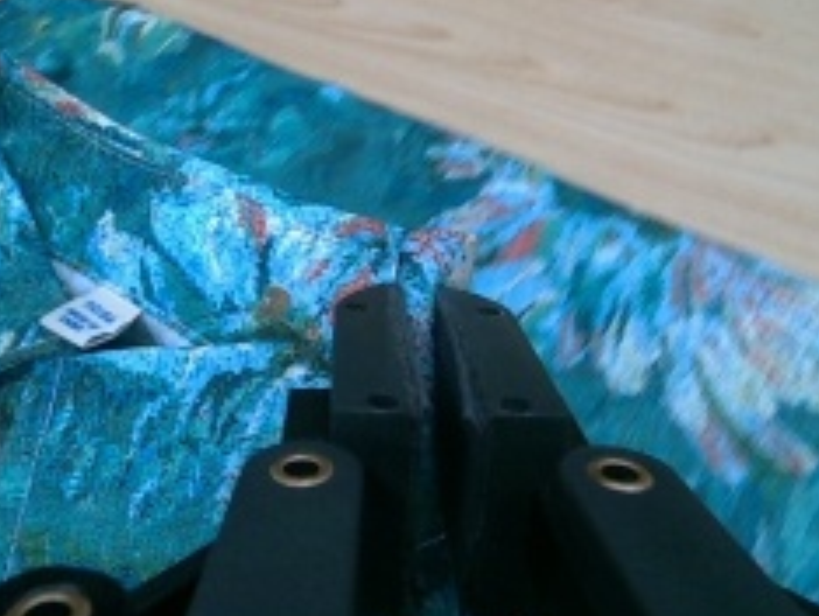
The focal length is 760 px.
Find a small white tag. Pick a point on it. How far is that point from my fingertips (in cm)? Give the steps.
Where the fingertips would meet: at (408, 341), depth ~ 11.2 cm
Small white tag: at (89, 320), depth ~ 13.5 cm
Ahead = object depth - fingertip depth = 13.5 - 11.2 = 2.3 cm
Right of the fingertips ~ -5.5 cm
Down from the fingertips ~ -0.2 cm
Straight-line distance = sqrt(ahead**2 + right**2 + down**2) = sqrt(2.3**2 + (-5.5)**2 + (-0.2)**2) = 6.0 cm
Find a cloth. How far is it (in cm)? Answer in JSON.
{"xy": [134, 162], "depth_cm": 16.4}
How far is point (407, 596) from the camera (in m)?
0.083
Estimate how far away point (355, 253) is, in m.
0.126
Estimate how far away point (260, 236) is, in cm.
13.5
